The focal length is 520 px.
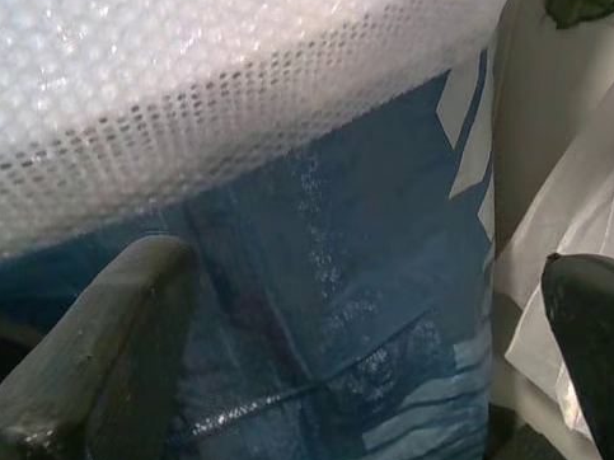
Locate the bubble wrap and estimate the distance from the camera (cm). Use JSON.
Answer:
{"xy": [169, 47], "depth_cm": 22.3}

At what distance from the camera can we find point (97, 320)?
6.8 centimetres

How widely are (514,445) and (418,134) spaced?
0.555 meters

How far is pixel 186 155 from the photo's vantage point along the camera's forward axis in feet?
0.892

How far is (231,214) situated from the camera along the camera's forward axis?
320mm

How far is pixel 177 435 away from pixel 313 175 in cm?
22.1

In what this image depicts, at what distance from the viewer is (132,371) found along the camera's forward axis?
68mm

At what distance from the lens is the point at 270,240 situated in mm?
344

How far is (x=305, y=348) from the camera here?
0.405m

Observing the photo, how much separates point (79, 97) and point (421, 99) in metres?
0.245

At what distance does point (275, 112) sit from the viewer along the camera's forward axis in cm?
28.6

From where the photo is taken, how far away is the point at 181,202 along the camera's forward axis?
29.9cm

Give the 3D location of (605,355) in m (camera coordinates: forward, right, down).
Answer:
(0.079, 0.047, 0.020)

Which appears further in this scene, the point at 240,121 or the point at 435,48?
the point at 435,48

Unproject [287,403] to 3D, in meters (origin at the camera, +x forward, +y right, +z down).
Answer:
(0.427, -0.015, 0.142)

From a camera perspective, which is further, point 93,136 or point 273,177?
point 273,177

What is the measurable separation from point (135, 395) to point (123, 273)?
1.9cm

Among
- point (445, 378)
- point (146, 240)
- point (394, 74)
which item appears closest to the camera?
point (146, 240)

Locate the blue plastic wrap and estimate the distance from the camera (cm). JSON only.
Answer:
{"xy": [334, 327], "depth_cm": 41.2}
